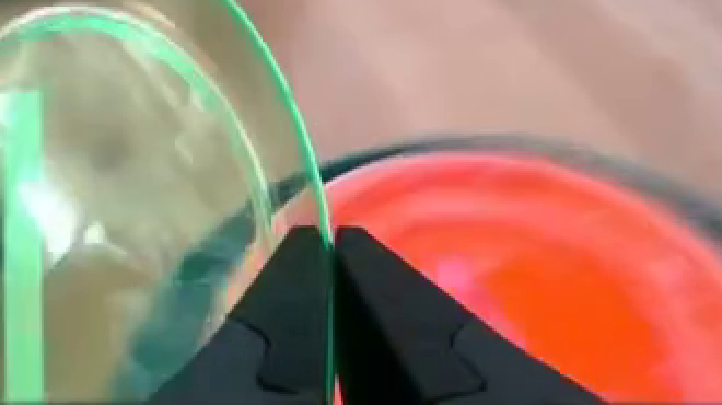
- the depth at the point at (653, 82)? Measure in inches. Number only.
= 15.5
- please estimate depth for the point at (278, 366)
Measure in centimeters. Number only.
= 6.6
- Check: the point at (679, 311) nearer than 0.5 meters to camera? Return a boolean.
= true
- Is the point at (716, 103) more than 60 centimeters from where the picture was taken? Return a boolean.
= false
